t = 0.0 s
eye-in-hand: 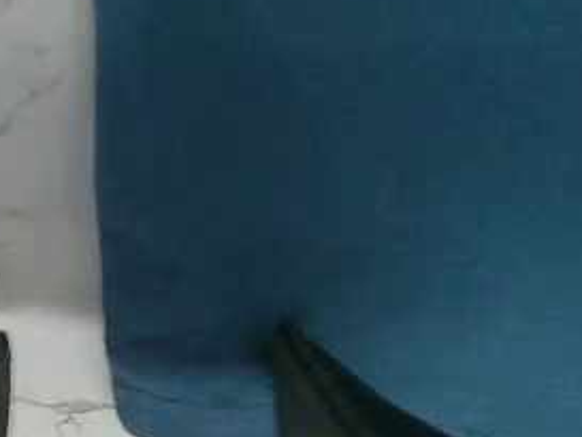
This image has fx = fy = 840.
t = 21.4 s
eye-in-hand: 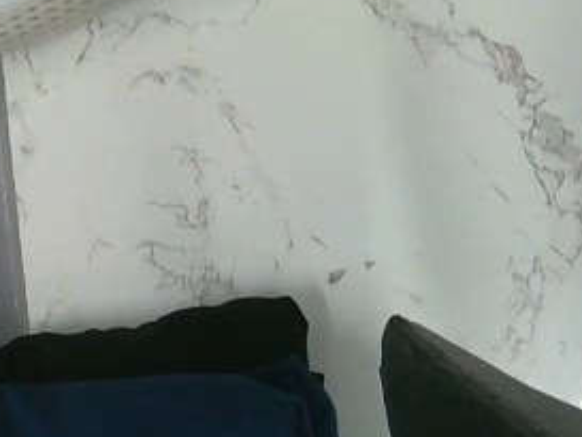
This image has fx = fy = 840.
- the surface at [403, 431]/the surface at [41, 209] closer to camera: surface at [403, 431]
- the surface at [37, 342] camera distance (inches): 15
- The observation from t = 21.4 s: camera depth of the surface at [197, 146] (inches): 15
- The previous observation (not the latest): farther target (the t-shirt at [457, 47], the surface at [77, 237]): surface at [77, 237]
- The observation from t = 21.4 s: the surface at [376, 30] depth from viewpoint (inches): 14
